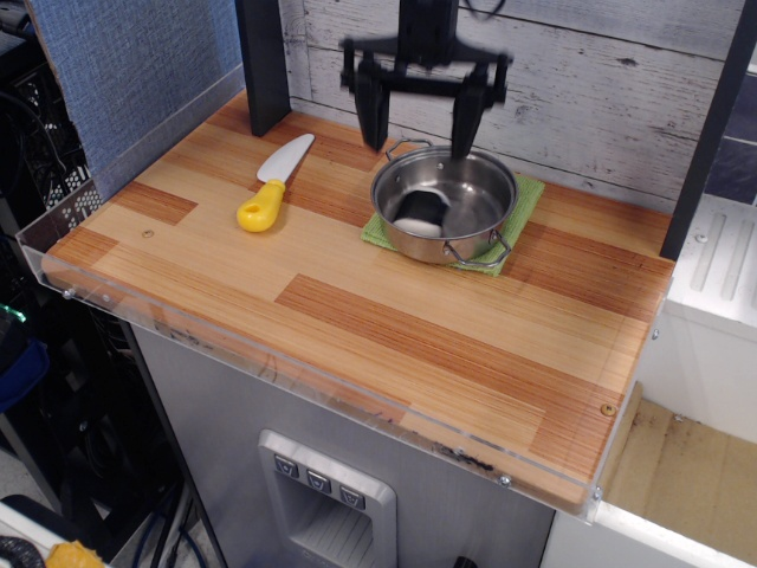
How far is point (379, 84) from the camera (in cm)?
43.0
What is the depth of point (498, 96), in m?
0.42
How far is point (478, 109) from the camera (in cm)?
42.3
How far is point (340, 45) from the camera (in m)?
0.43
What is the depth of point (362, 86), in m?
0.43
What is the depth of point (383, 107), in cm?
45.8
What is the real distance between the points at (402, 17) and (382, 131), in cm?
8.5
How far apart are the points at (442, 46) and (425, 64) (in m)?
0.01
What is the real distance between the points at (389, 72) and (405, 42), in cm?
3.2
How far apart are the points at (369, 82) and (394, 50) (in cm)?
2.3
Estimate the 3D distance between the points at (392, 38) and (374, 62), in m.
0.02
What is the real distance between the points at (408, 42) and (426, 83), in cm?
3.0
